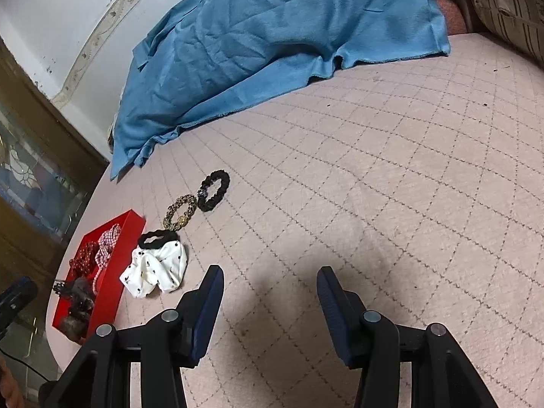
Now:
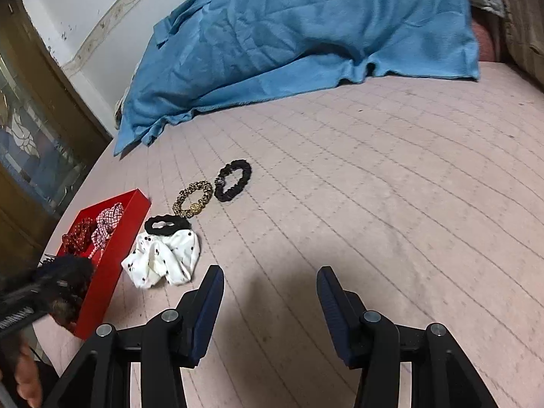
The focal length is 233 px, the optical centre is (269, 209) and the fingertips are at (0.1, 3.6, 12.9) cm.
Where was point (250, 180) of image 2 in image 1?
[228, 188]
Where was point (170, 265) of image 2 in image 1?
[160, 275]
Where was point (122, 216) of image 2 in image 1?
[119, 236]
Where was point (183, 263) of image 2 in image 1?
[172, 272]
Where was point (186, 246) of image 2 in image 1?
[174, 256]
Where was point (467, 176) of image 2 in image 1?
[437, 153]
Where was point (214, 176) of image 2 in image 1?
[197, 189]
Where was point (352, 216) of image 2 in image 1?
[319, 211]
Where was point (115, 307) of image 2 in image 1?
[120, 319]
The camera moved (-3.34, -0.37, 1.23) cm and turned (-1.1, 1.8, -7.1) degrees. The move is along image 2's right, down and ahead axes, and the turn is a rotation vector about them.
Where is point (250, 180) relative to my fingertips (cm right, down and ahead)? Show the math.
In image 1: (228, 188)
Lens distortion: small
Without the rotation = (228, 188) rotated by (1.1, -1.8, 7.1) degrees = (224, 178)
Shift in x = 224 - 250 = -26 px
Pixels from centre = 224 - 269 = -45 px
Depth = (focal length · move right - pixels from centre · move ahead) / shift = (233 · (-3.34) - (-45) · 1.23) / (-26) = (-778.22 - (-55.35)) / (-26) = -722.87 / (-26) = 27.8 cm
Right of the camera = (x - centre x) · depth / focal length = (250 - 269) · 27.8 / 233 = -2.3 cm
Down from the camera = (y - centre y) · depth / focal length = (180 - 209) · 27.8 / 233 = -3.5 cm
Offset = (right, down, depth) - fingertips = (-2.3, -3.5, 27.8) - (0.1, 3.6, 12.9) = (-2.4, -7.1, 14.9) cm
Is that point where the fingertips would close? no
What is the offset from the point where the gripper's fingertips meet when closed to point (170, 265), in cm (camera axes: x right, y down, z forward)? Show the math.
In image 1: (160, 275)
Lens distortion: too large to triangulate
Estimated depth ≈ 19.4 cm
Right of the camera ≈ -8.9 cm
Down from the camera ≈ 5.1 cm
Offset = (right, down, depth) - fingertips = (-8.9, 5.1, 19.4) - (0.1, 3.6, 12.9) = (-9.0, 1.5, 6.5) cm
Is that point where the fingertips would close? no
